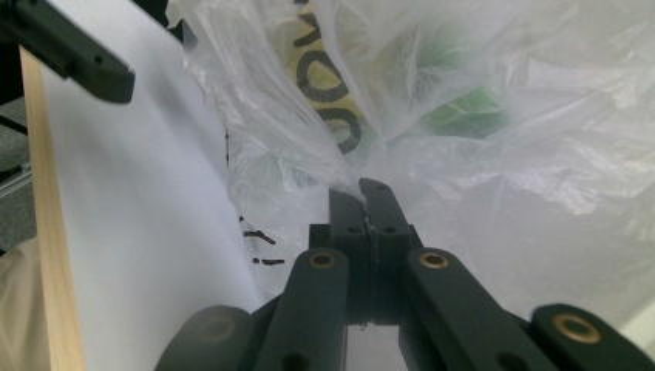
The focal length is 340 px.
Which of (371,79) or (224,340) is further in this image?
(371,79)

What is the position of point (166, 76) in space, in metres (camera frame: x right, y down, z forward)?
(-0.125, -0.085, 0.260)

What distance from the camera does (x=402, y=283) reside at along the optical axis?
0.241 feet

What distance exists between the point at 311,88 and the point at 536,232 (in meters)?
0.138

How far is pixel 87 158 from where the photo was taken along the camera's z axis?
230 millimetres

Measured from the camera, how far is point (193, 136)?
22.6cm

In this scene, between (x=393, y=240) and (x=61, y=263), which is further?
(x=61, y=263)

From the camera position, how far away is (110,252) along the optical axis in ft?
0.624

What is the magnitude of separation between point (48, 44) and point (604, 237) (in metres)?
0.268

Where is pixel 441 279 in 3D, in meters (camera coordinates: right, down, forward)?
(0.022, 0.018, 0.063)

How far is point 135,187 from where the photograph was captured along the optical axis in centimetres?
21.1

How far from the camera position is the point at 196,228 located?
0.622ft

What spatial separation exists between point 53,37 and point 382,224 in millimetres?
146

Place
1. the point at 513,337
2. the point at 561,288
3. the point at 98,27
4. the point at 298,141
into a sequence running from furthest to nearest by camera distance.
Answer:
1. the point at 98,27
2. the point at 561,288
3. the point at 298,141
4. the point at 513,337

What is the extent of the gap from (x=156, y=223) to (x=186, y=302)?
0.179 feet

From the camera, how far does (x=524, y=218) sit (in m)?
0.176

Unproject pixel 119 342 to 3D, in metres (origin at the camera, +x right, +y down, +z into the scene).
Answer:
(-0.101, 0.077, 0.162)

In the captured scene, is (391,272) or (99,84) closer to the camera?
(391,272)

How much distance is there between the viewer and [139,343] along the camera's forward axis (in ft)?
0.525

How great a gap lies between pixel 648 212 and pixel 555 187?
0.044 m

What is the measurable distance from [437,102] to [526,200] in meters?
0.071

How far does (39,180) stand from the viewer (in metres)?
0.234

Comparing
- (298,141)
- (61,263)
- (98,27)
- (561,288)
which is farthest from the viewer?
(98,27)
